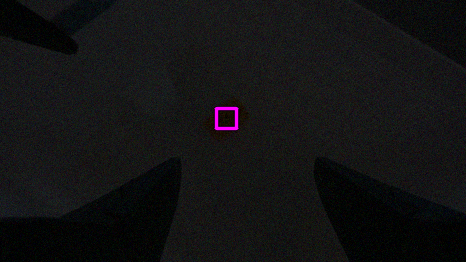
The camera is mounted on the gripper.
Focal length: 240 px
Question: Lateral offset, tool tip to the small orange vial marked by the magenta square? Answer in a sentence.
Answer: The sideways correction needed to align the end effector with the small orange vial marked by the magenta square is 2.1 cm left.

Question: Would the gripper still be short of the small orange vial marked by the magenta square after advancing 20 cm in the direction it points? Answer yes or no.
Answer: Yes.

